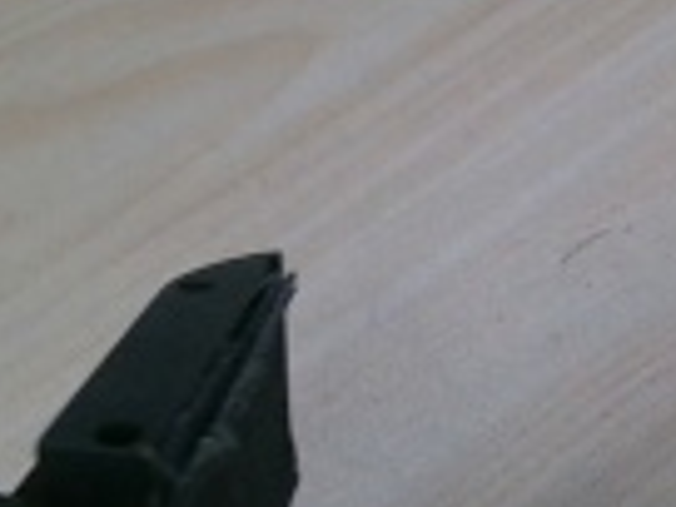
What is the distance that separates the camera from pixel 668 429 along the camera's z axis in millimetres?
134

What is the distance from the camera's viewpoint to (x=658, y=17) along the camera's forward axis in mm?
175

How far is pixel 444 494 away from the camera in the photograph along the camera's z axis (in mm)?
133

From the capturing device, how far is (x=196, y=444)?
78 millimetres

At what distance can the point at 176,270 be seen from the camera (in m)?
0.156

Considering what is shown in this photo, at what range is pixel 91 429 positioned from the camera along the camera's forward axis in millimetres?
75

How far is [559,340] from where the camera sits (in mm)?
143

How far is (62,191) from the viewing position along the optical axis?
0.166m

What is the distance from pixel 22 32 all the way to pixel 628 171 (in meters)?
0.101

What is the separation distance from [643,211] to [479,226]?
24mm

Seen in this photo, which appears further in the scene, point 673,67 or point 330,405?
point 673,67

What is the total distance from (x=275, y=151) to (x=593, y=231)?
5.0 centimetres

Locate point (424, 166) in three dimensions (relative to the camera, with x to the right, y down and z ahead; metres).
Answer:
(0.014, -0.013, 0.162)

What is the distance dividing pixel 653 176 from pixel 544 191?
1.7 cm

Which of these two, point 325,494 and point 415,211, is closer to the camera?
point 325,494

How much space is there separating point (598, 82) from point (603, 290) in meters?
0.039

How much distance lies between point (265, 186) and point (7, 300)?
0.039 metres

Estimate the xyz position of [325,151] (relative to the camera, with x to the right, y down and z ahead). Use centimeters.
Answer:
(-0.1, -1.5, 16.6)

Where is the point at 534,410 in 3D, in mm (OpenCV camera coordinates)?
(26, 20, 138)

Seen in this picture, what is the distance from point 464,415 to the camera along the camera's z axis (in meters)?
0.138
